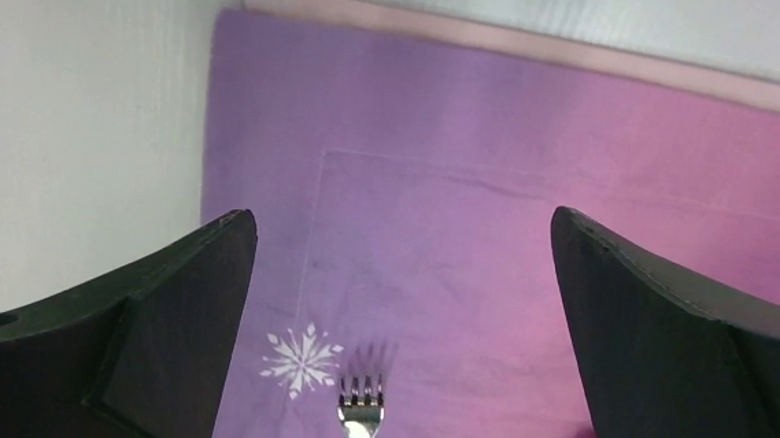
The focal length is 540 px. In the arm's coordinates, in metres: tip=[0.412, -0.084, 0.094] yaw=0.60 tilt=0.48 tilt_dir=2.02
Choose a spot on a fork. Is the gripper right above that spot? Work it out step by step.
Fork: at (361, 412)
Where the gripper would land: (389, 133)
Offset right in the picture: about -0.018 m
Offset up in the picture: about -0.155 m
Picture right, in the arm's axes = (cos(yaw), sin(yaw)) = (cos(0.60), sin(0.60)) = (0.825, 0.565)
Picture up, in the arm's axes = (-sin(yaw), cos(yaw)) = (-0.565, 0.825)
Move = offset right * picture right + offset up * picture up = -0.018 * (0.825, 0.565) + (-0.155) * (-0.565, 0.825) = (0.073, -0.138) m
Goal = tip + move = (0.412, -0.084) + (0.073, -0.138) = (0.485, -0.222) m
Length of the move = sqrt(0.073^2 + (-0.138)^2) = 0.156 m
Lined up (within 0.02 m)? 0.156 >= 0.02, so no
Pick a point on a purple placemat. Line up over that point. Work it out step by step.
Purple placemat: at (400, 166)
Where the gripper would land: (389, 133)
Offset right in the picture: about 0.004 m
Offset up in the picture: about -0.015 m
Picture right, in the arm's axes = (cos(yaw), sin(yaw)) = (cos(0.60), sin(0.60)) = (0.825, 0.565)
Picture up, in the arm's axes = (-sin(yaw), cos(yaw)) = (-0.565, 0.825)
Move = offset right * picture right + offset up * picture up = 0.004 * (0.825, 0.565) + (-0.015) * (-0.565, 0.825) = (0.012, -0.010) m
Goal = tip + move = (0.412, -0.084) + (0.012, -0.010) = (0.424, -0.094) m
Length of the move = sqrt(0.012^2 + (-0.010)^2) = 0.016 m
Lined up before moving (within 0.02 m)? 0.016 < 0.02, so yes
